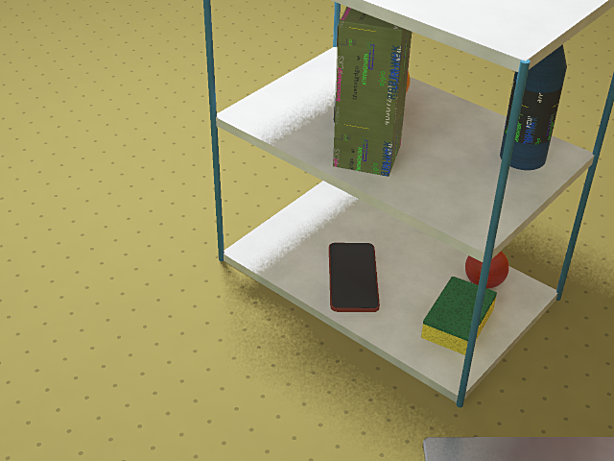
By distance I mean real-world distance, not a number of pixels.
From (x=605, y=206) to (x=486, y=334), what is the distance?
40.6cm

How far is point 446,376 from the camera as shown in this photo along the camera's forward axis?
1.234 meters

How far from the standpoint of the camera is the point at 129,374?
124.6 centimetres

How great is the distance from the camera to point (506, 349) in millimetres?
1274

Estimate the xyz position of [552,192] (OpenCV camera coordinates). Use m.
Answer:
(0.306, -0.047, 1.139)

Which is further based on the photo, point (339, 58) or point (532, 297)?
point (532, 297)

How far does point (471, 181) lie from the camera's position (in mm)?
1153

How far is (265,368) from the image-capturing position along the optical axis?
1258 millimetres

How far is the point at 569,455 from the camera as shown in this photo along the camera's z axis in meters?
1.139

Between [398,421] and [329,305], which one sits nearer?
[398,421]

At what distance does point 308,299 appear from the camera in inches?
52.91

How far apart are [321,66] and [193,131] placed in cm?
41.5

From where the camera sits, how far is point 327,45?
197.2cm

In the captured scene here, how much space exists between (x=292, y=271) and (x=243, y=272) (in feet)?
0.255

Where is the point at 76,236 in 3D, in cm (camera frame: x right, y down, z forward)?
(-37.1, 1.0, 146.7)

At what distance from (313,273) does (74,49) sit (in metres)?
0.873
